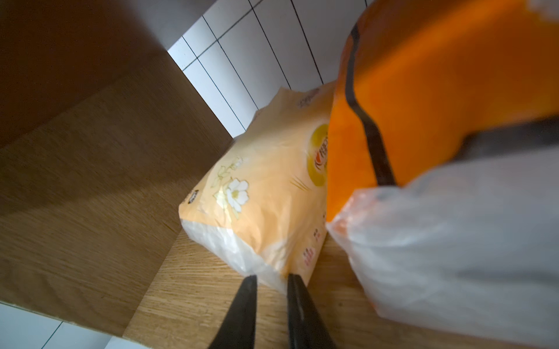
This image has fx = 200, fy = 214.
Pointing the fingers straight at the pale orange tissue pack calls for a shift of 1.2 centimetres left and 2.5 centimetres up.
To be level with the pale orange tissue pack, the gripper must still advance 2.2 centimetres.
